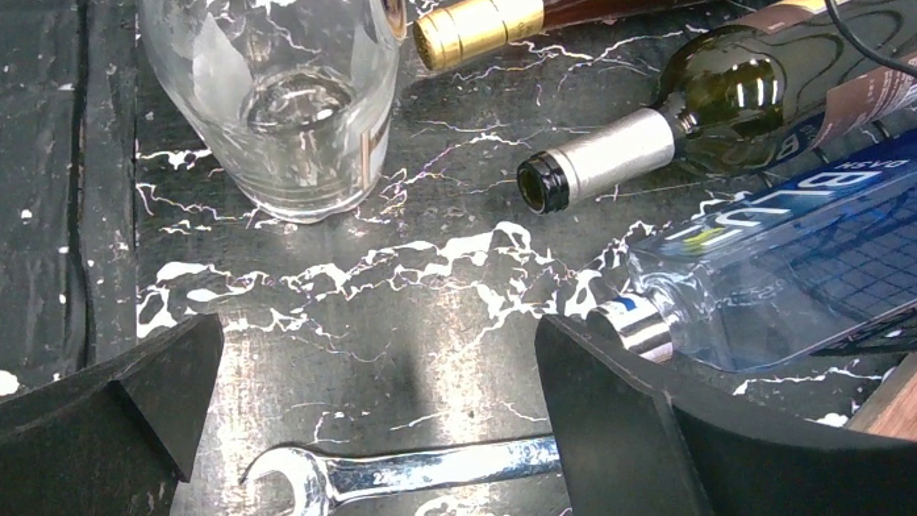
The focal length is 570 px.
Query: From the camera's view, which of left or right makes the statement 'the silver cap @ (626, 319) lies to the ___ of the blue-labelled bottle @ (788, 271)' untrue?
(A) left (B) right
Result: B
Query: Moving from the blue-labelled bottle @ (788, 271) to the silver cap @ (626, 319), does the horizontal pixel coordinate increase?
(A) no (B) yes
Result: A
